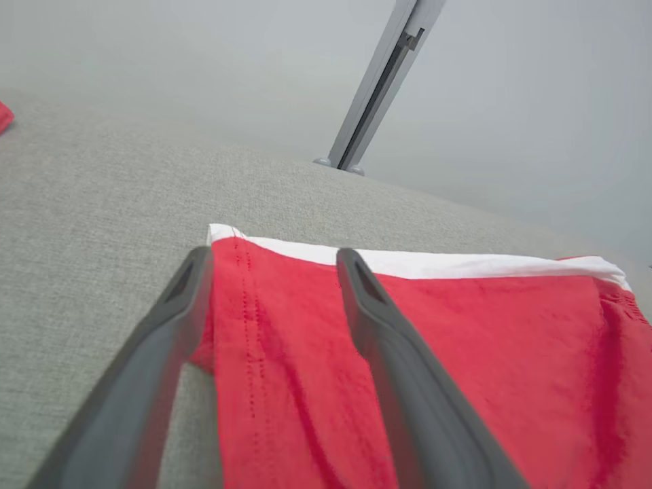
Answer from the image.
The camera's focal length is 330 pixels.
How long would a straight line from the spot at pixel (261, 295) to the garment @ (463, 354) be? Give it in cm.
about 12.3 centimeters

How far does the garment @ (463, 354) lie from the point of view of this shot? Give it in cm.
about 20.4 centimeters

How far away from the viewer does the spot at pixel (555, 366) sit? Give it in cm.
about 21.9 centimeters

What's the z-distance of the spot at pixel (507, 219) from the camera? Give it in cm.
about 44.2 centimeters

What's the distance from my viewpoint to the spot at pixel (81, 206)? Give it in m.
about 0.186 meters

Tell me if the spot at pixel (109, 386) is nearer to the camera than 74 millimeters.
yes

